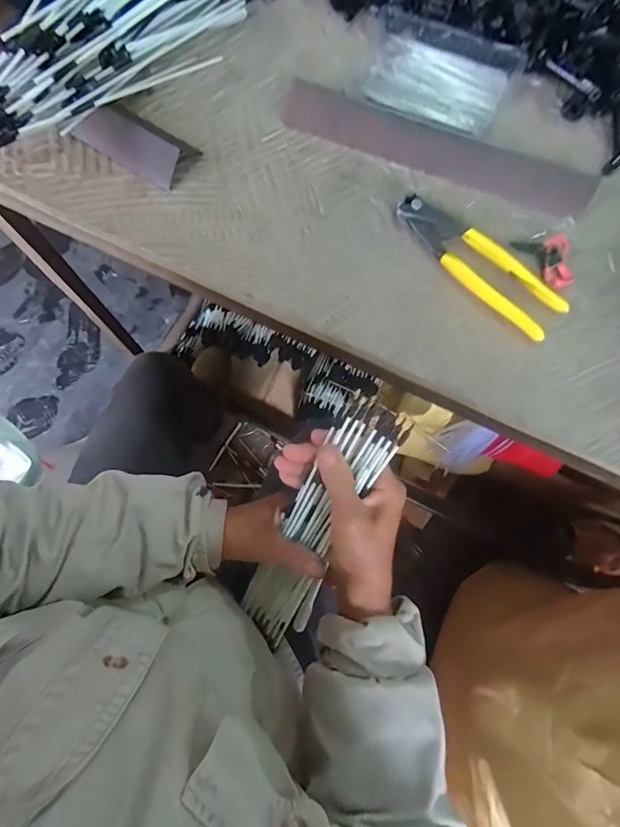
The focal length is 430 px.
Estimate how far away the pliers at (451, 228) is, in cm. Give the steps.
Edge pixels: (395, 210), (545, 336)
Actual span across the line of sight ≈ 16.5 cm
Span in the image = √((545 − 395)² + (336 − 210)²) = 196 px
Distance = focal length × actual span / span in the image = 430 × 16.5 / 196 = 36.2 cm
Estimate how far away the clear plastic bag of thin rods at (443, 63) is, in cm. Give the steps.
Edge pixels: (377, 13), (524, 64)
Actual span across the line of sight ≈ 14.8 cm
Span in the image = √((524 − 377)² + (64 − 13)²) = 156 px
Distance = focal length × actual span / span in the image = 430 × 14.8 / 156 = 40.8 cm
